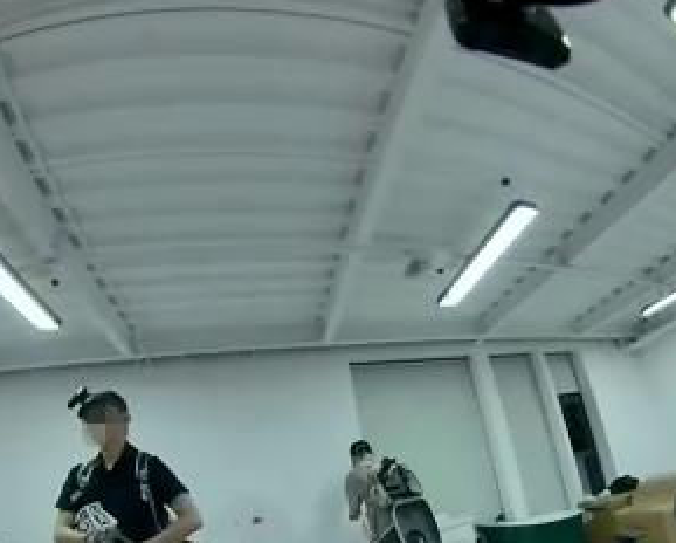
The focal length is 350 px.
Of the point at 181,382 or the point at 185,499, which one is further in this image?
the point at 181,382

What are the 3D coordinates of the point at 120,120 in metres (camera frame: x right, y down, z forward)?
(-1.014, -0.764, 1.617)

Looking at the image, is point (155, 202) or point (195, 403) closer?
point (155, 202)

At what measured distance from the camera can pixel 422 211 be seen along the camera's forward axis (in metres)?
2.407

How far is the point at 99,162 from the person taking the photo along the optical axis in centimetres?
175.9

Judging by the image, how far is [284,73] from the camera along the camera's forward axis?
5.237 feet

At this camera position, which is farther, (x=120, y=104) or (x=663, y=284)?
(x=663, y=284)

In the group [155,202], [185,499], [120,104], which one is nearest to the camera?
[185,499]

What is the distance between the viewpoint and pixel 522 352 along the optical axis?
406.2cm

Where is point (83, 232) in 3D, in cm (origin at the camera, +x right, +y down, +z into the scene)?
(-159.5, -33.1, 210.0)

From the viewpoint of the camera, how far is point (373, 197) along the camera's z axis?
202.3cm

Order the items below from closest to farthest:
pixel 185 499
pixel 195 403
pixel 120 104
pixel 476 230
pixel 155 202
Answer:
pixel 185 499 < pixel 120 104 < pixel 155 202 < pixel 476 230 < pixel 195 403

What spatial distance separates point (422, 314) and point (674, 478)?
9.867 ft

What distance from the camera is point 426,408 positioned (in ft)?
11.260

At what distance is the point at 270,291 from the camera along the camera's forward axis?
9.722 ft

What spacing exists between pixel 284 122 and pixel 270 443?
248.5 centimetres

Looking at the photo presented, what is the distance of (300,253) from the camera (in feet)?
8.624

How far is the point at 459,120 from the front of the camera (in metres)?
1.858

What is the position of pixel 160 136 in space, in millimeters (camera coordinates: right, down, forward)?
(-864, -696, 1738)

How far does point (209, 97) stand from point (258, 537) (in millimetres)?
2853

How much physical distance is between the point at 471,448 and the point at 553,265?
2.048m

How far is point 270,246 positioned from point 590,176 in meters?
2.242

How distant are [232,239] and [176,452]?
6.168 feet
